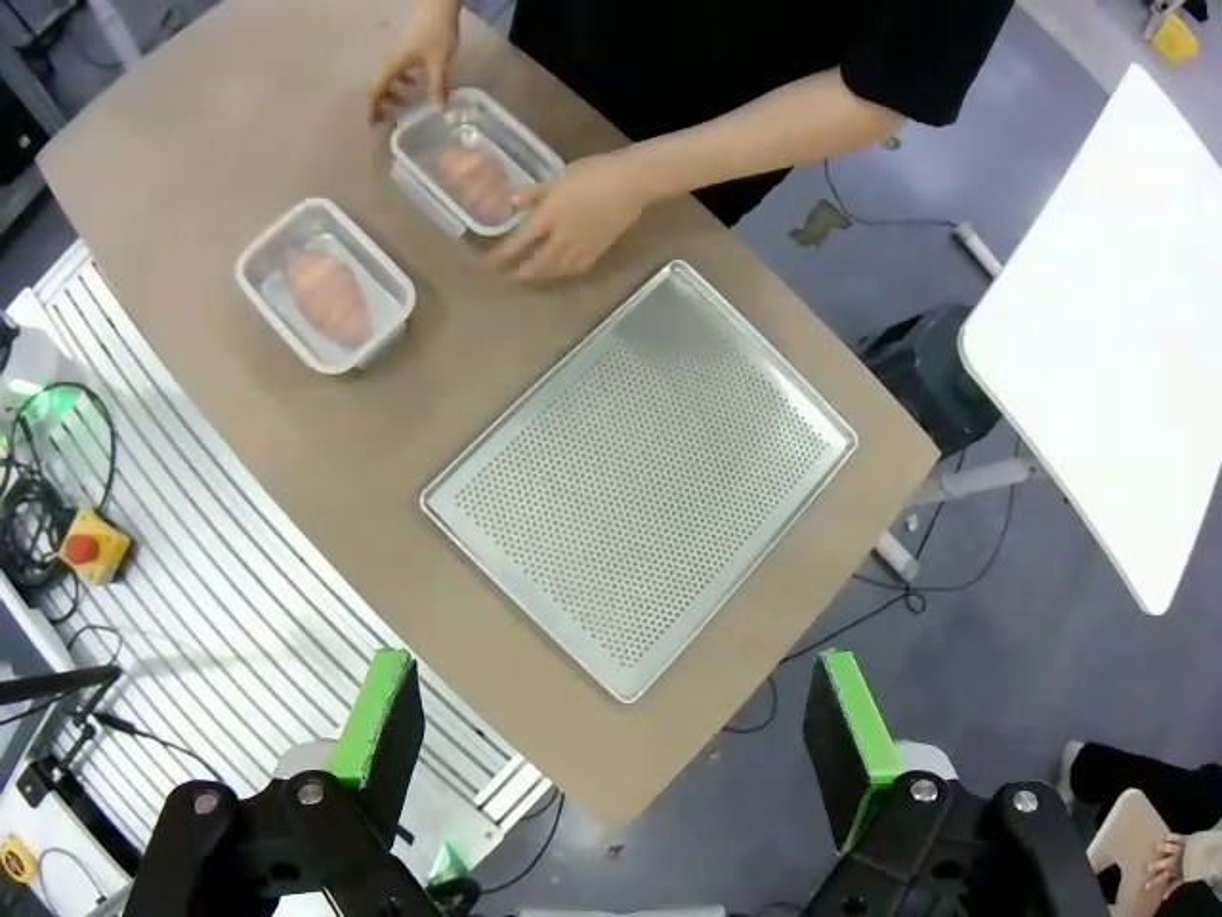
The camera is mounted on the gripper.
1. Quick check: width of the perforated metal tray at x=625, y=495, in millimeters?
404 millimeters.
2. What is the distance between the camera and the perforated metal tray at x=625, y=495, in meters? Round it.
0.73 meters.
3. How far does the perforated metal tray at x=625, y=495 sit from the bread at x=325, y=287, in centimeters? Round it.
39 centimeters.
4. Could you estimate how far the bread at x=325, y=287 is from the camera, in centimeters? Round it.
68 centimeters.
